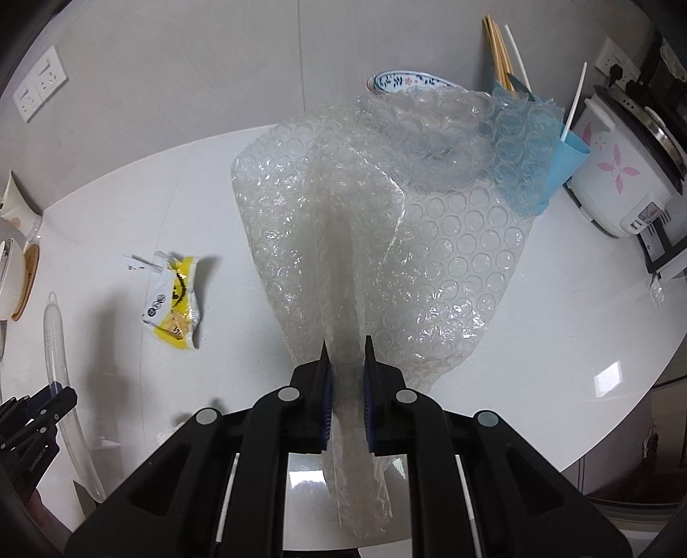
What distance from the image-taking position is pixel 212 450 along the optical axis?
0.173 feet

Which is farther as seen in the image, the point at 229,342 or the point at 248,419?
the point at 229,342

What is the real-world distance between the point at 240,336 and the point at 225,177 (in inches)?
8.54

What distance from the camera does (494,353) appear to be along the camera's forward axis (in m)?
0.23

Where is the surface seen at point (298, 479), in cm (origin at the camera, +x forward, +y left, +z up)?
(18.2, 4.6, -17.5)

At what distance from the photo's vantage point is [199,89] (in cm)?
27.8

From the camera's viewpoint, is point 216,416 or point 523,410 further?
point 523,410

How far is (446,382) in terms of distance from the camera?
8.66 inches

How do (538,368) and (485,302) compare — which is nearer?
(485,302)

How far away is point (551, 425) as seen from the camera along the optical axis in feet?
0.65

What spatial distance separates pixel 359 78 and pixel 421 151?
0.29 m

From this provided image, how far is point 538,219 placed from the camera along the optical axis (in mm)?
300

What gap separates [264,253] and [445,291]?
9.8cm

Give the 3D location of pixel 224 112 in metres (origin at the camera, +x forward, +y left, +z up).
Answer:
(0.333, 0.205, 0.274)

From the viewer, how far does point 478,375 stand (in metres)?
0.22

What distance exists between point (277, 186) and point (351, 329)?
0.09 m

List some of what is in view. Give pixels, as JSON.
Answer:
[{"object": "rice cooker", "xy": [623, 168]}, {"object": "case", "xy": [54, 331]}, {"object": "blue cup", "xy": [554, 163]}]

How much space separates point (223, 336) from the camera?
0.23 metres
